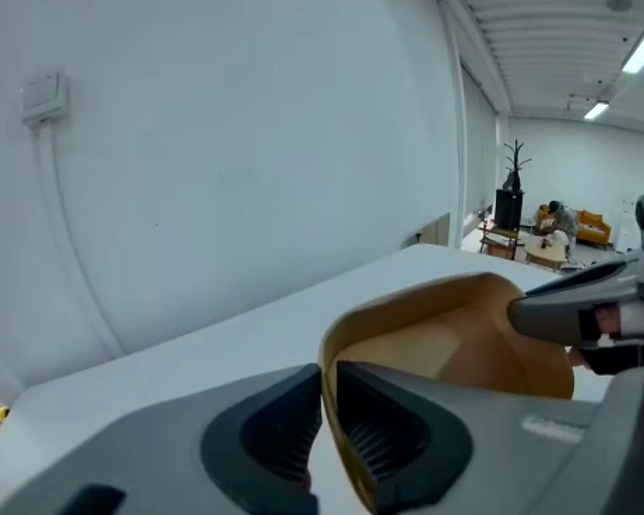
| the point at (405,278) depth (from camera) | 47 cm |
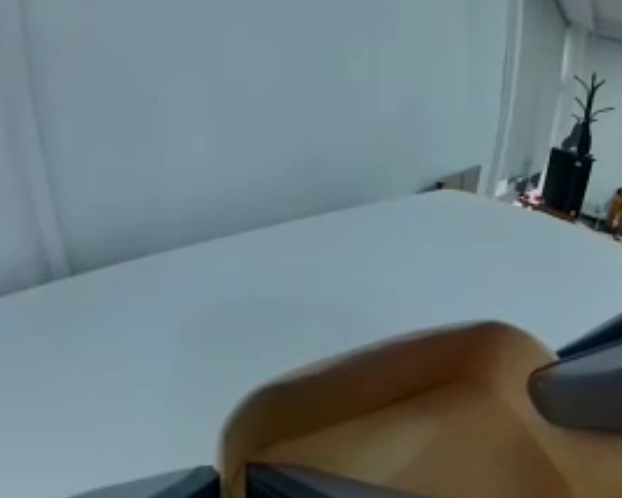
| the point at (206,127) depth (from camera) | 52 cm |
